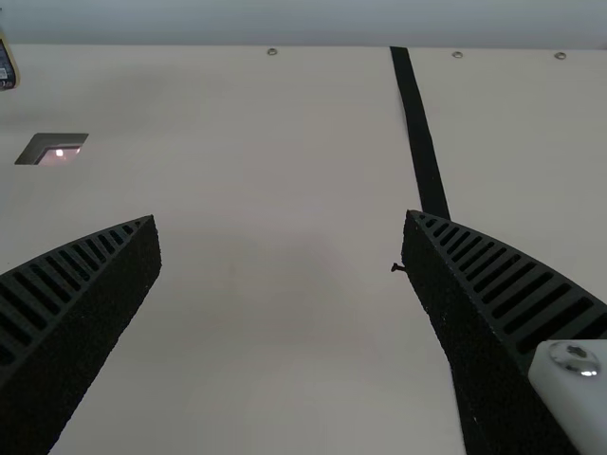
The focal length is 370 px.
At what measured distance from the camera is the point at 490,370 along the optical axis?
0.239ft

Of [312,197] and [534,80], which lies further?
[534,80]

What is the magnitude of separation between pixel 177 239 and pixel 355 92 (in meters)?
0.282

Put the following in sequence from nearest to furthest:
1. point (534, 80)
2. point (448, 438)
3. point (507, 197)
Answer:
point (448, 438) → point (507, 197) → point (534, 80)

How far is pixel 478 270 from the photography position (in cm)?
8.8

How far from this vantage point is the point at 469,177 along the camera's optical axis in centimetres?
37.4

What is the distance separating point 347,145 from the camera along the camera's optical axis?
0.403 m

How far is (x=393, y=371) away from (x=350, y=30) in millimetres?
495

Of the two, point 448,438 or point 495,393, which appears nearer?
point 495,393

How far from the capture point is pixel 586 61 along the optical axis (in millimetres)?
504

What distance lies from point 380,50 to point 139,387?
49.9cm

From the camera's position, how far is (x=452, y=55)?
1.688 feet

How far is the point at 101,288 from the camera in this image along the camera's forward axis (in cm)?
9.0

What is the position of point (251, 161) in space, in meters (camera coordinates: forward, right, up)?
(0.389, -0.055, 0.068)

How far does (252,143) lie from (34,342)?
355mm

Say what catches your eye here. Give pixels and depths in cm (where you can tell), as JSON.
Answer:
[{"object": "strip", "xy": [422, 134], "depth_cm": 41.3}, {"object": "scanner window", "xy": [57, 150]}]

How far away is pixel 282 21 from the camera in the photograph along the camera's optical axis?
0.550 metres

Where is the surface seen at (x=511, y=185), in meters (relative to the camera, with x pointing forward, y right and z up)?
(0.367, 0.206, 0.041)
